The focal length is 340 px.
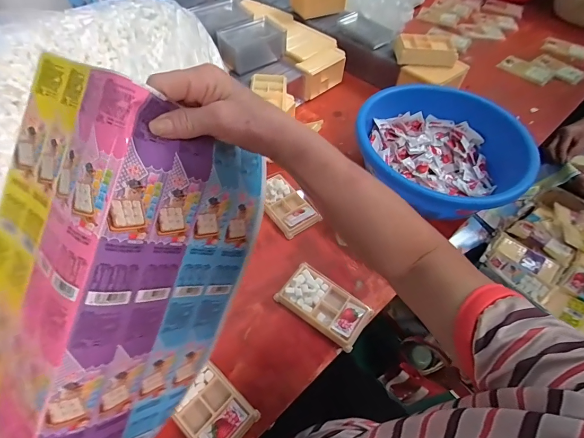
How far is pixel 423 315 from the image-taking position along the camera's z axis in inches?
13.83

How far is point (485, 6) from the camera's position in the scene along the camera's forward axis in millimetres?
1275

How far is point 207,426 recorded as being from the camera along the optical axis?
16.97 inches

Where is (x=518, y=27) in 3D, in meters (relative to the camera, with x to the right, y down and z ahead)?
(0.743, -0.629, 1.133)

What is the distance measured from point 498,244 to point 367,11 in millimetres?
758

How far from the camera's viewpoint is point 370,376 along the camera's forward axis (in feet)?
2.037

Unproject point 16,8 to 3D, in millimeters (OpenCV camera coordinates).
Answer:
(-591, -450, 724)

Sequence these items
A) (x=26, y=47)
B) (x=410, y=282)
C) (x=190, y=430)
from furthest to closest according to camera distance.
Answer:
(x=26, y=47), (x=190, y=430), (x=410, y=282)

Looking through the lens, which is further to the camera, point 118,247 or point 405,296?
point 405,296

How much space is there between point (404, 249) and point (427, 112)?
505 mm

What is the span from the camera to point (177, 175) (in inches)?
11.22

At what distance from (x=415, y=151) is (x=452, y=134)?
87 millimetres

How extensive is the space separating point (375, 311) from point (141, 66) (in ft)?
1.922

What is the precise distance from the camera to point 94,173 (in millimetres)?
251

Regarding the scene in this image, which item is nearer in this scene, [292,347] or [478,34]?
[292,347]

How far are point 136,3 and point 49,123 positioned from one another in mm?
534

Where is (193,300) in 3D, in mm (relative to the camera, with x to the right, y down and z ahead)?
(-102, 84, 350)

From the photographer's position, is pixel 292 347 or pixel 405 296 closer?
pixel 405 296

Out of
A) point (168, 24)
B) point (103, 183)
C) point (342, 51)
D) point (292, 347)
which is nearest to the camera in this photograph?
point (103, 183)

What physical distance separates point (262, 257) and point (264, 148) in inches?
12.39

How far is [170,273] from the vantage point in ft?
1.028

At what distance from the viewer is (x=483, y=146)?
0.703m

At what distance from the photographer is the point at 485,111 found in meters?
0.683
